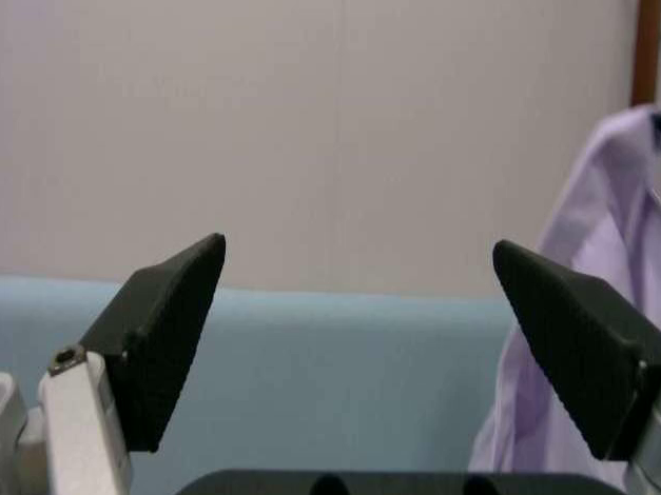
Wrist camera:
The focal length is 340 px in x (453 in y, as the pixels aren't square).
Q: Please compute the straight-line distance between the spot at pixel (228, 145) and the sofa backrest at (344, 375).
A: 40.9 centimeters.
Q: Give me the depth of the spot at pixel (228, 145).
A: 68.9 centimeters.
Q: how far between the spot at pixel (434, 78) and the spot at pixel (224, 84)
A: 45.1 centimeters.
